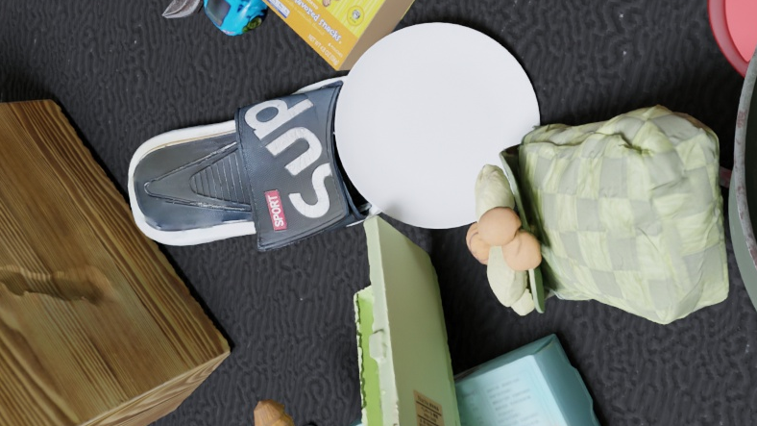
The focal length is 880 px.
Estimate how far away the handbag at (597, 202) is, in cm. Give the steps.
Edge pixels: (467, 230), (724, 230)
True size across the view ≈ 14.1 cm
Size in the image = 724 - 467 = 257 px
Depth = focal length * true size / size in the image = 880 * 14.1 / 257 = 48.3 cm
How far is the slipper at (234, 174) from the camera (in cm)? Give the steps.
Edge pixels: (135, 217), (338, 152)
True size across the view ≈ 15.5 cm
Size in the image = sqrt((338 - 135)^2 + (217 - 152)^2) = 213 px
Depth = focal length * true size / size in the image = 880 * 15.5 / 213 = 64.0 cm
